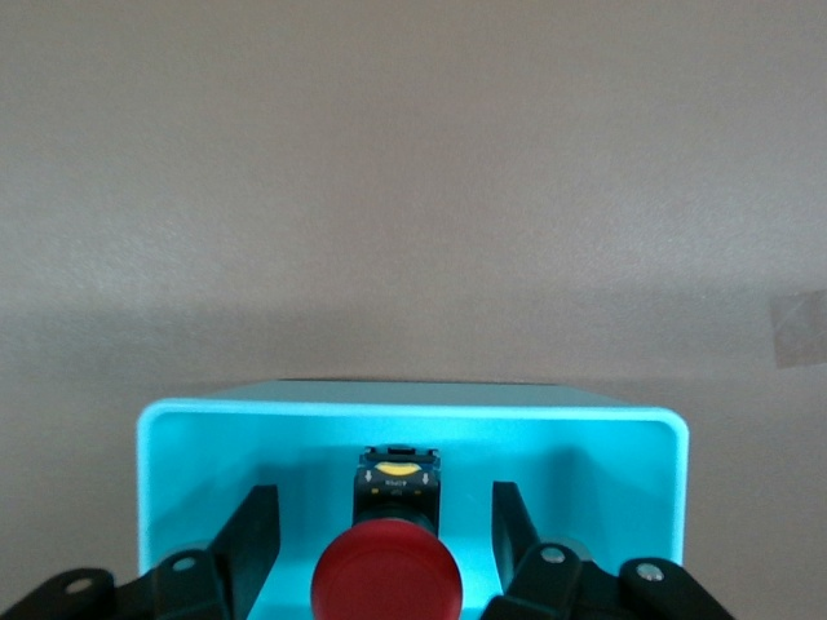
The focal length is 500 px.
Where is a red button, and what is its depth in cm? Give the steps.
Location: (385, 571)
Edge pixels: (315, 569), (458, 569)
Span in pixels = 458 - 315 = 143 px
Real span ≈ 3.6 cm
Depth = focal length * real span / span in pixels = 500 * 3.6 / 143 = 12.6 cm
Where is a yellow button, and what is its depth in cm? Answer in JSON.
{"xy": [389, 468], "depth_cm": 15.8}
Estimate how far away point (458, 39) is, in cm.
18.9
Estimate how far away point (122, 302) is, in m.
0.196
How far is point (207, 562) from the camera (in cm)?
11.2
